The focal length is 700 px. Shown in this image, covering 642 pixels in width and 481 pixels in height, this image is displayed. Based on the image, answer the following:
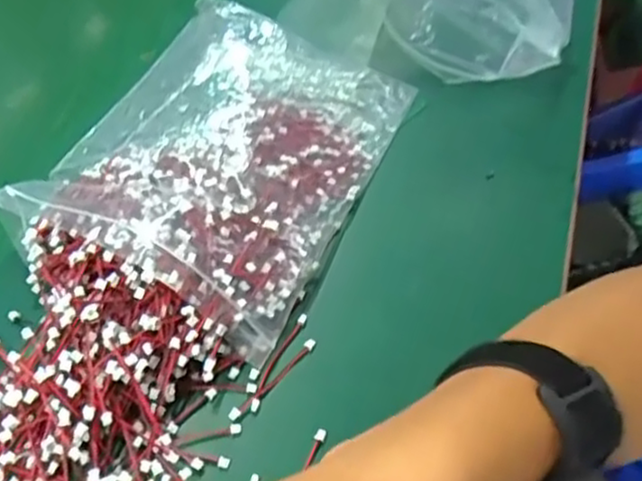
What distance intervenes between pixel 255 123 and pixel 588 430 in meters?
0.27

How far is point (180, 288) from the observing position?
33.5 cm

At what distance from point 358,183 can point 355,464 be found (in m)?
0.22

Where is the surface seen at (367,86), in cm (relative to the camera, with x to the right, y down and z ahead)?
(3.3, -11.1, 49.9)

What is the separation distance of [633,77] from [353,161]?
974mm

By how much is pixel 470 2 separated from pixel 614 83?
83.6 cm

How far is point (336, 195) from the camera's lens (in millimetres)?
422

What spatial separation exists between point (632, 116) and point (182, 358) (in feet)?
3.50

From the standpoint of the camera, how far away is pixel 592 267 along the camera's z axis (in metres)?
0.77

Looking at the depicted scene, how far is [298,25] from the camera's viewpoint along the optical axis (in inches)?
23.15

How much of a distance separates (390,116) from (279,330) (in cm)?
19.3

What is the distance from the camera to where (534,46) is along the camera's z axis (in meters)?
0.51

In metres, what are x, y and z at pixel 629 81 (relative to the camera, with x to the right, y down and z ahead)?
(0.552, -0.285, 1.227)

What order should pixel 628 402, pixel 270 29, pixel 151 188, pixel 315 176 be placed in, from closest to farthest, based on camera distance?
pixel 628 402, pixel 151 188, pixel 315 176, pixel 270 29

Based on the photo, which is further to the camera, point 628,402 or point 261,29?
point 261,29

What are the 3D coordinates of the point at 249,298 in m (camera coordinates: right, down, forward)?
(-0.036, 0.029, 0.349)

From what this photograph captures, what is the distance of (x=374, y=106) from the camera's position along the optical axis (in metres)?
0.49

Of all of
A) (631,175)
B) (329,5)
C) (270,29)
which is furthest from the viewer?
(631,175)

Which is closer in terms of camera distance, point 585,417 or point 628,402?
point 585,417

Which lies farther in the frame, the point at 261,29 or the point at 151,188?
the point at 261,29

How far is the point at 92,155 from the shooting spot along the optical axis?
0.40 m

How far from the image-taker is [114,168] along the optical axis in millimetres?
395

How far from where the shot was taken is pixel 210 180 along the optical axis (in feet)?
1.25
